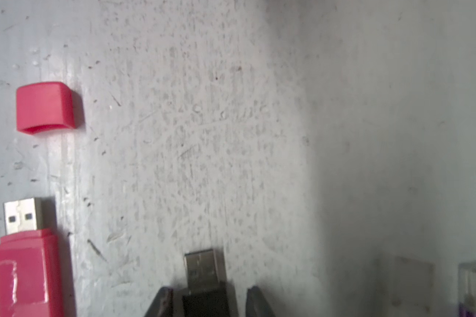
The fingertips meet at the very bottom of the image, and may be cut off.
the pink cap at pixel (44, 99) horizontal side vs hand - left
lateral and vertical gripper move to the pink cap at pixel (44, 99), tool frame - left by 6.5 centimetres / up by 6.4 centimetres
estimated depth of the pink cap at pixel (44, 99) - 9.5 centimetres
